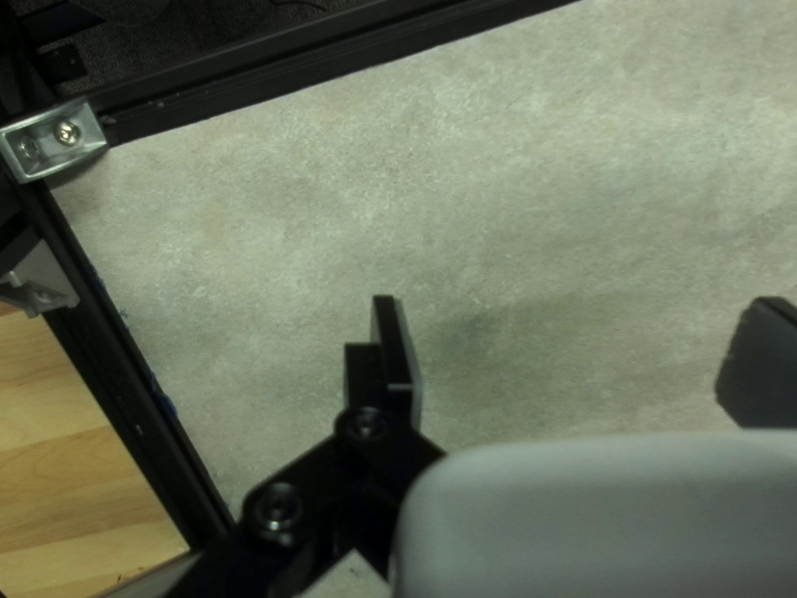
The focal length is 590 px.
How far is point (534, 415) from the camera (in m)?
0.293
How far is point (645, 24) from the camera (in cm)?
20.3
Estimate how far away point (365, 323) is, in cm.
26.2
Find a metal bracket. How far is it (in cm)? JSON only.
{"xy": [52, 140], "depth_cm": 21.2}
